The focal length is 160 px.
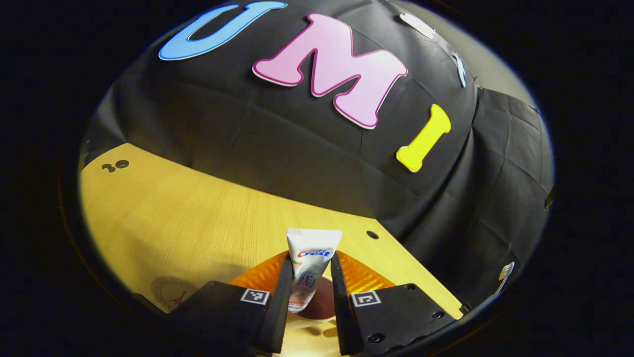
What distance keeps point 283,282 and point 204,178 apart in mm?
409

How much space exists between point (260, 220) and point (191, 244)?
17.7 centimetres

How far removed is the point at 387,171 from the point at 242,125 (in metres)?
0.478

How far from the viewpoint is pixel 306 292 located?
0.129 metres

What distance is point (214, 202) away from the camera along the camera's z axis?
0.993 ft

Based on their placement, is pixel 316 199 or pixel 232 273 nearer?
pixel 232 273

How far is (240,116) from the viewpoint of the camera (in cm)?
31.6

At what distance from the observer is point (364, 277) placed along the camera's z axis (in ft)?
0.294

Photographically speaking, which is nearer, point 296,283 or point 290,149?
point 296,283

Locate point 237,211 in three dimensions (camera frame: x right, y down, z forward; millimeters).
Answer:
(-181, 73, 324)

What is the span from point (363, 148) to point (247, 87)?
36.4 cm

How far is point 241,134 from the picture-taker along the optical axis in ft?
1.126

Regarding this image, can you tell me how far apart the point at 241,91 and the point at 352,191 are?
47.4 cm

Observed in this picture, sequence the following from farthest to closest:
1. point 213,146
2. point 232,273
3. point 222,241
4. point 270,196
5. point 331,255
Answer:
point 270,196, point 213,146, point 222,241, point 232,273, point 331,255

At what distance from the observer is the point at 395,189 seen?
1.911 feet

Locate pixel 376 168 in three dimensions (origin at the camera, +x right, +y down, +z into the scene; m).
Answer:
(0.196, -0.053, 0.498)

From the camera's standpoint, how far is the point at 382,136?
1.419 feet

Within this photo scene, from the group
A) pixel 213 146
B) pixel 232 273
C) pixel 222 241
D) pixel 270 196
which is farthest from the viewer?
pixel 270 196

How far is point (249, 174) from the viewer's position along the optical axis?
1.362 feet

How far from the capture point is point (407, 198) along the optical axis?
63.8cm

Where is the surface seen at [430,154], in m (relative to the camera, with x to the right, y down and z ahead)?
(0.465, -0.133, 0.525)

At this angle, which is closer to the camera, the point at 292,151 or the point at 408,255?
the point at 292,151

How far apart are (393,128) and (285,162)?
0.347 metres
